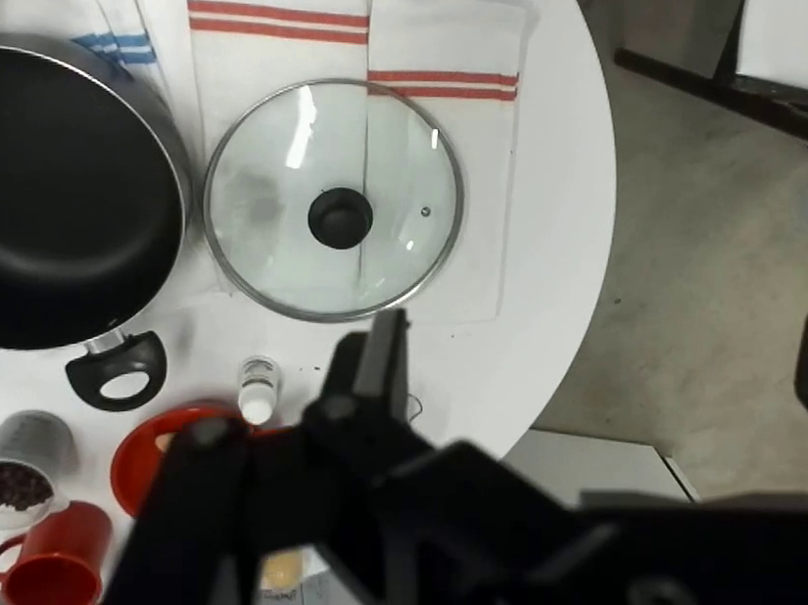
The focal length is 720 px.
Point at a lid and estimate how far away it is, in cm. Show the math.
Pixel: (335, 182)
Endpoints: (205, 200), (462, 200)
Span in pixels = 462 - 205 = 257 px
Real span ≈ 24.2 cm
Distance from the camera = focal length * real span / span in pixels = 720 * 24.2 / 257 = 67.8 cm
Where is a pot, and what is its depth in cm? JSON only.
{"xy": [14, 182], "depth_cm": 62.4}
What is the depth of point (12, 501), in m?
0.677
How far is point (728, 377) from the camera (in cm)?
174.5
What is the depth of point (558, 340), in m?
0.802
